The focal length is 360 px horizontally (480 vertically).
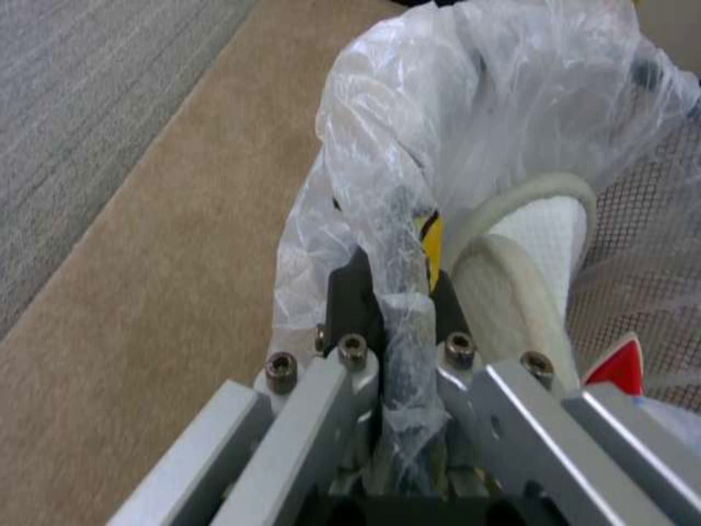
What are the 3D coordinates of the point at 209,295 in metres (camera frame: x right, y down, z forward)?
(-0.174, 0.028, 0.443)

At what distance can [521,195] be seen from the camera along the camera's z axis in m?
0.151

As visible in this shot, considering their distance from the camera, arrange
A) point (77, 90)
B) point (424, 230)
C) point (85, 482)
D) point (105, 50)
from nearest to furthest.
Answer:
point (424, 230) < point (85, 482) < point (77, 90) < point (105, 50)

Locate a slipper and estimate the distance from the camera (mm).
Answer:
[518,271], 142 mm

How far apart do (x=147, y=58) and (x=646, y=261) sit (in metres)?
0.780

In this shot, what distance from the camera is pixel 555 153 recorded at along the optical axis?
150 millimetres

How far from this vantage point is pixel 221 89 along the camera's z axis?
2.136ft

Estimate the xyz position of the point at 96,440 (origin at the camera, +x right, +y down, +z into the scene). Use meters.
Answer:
(-0.249, 0.129, 0.347)

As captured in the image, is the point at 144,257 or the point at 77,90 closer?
the point at 144,257

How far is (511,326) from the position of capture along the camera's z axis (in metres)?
0.140

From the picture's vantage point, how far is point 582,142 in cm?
15.0

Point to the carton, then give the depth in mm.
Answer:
[617,365], 186 mm

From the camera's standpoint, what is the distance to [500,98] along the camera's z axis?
12.7 centimetres

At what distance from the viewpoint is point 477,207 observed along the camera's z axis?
15.0cm

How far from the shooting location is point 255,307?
17.52 inches

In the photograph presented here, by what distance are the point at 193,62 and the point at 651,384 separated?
757 millimetres

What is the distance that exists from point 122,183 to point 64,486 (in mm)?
309

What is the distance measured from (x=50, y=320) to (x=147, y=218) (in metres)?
0.144

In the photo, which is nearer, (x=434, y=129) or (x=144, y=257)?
(x=434, y=129)
